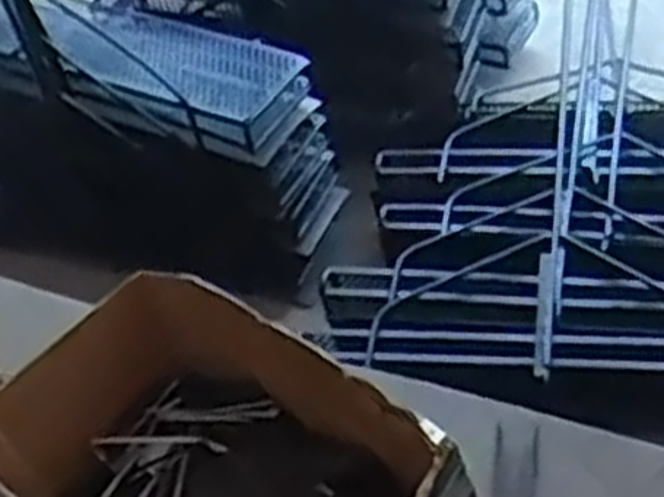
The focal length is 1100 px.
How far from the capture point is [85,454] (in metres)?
0.789

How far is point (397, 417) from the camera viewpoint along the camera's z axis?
654 mm

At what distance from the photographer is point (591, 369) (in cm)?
130.4

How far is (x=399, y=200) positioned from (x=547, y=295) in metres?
0.351

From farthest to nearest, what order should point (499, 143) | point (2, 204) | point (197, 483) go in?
point (2, 204) > point (499, 143) > point (197, 483)

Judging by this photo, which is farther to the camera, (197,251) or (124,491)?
(197,251)

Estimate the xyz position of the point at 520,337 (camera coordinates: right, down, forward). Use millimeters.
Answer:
(234, 110, 1343)

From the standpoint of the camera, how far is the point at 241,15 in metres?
1.848

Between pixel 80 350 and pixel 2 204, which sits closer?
pixel 80 350

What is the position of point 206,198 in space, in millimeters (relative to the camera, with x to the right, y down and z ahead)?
(-174, -69, 1635)

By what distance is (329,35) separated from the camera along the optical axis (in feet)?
5.899

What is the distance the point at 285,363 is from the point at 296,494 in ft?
0.314

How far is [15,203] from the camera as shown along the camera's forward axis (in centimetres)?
188.7

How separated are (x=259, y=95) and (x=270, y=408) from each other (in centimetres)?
82.8

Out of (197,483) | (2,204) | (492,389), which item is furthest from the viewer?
(2,204)

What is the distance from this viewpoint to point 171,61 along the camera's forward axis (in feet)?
5.277

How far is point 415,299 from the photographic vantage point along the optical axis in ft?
4.737

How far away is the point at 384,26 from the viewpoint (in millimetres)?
1748

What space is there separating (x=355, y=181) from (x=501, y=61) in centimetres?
46.2

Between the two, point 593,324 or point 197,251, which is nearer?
point 593,324

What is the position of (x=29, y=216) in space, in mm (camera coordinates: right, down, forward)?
(-482, -48, 1886)

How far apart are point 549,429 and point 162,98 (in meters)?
0.921

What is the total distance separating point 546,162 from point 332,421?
3.002 feet
